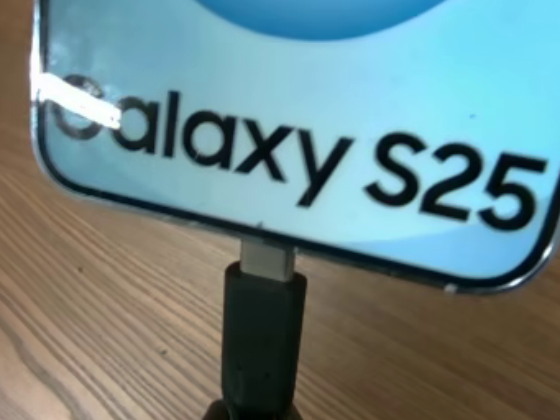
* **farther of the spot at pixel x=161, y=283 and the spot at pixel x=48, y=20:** the spot at pixel x=161, y=283
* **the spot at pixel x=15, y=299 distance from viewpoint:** 0.43 meters
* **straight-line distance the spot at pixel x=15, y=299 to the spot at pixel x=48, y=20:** 0.43 meters
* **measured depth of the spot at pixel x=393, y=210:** 0.06 meters
